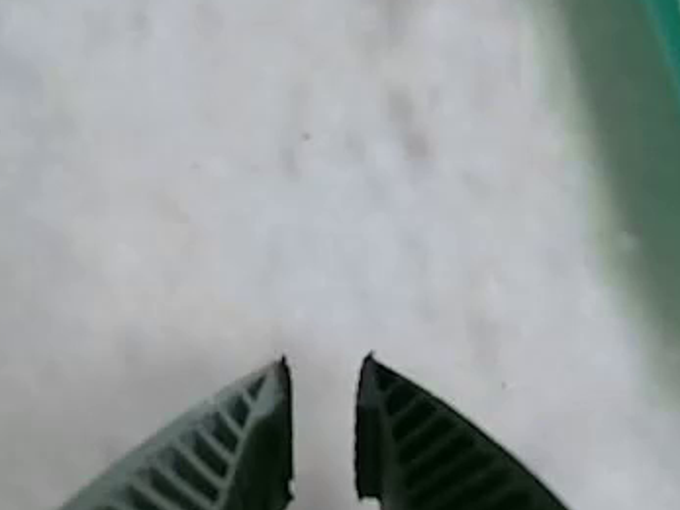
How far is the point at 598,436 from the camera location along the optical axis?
0.575ft

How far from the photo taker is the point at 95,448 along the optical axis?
0.181m

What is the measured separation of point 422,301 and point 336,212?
26 mm

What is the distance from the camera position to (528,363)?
179 millimetres

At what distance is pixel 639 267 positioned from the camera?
181 millimetres

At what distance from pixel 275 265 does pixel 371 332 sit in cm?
2.5

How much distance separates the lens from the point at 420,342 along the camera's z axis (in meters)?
0.182

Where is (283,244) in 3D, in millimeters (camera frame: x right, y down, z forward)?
(-12, -2, 188)

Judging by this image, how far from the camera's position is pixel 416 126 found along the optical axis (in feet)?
0.626

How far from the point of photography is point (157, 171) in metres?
0.193

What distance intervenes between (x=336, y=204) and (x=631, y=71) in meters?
0.069

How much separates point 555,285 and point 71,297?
0.332 feet

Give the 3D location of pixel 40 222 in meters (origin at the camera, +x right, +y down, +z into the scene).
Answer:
(-0.065, -0.007, 0.192)

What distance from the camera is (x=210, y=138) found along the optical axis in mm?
194

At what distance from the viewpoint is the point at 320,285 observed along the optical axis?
0.186 m

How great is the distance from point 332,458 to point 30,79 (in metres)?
0.107

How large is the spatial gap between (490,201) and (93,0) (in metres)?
0.101

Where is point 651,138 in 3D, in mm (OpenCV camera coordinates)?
(65, -25, 185)
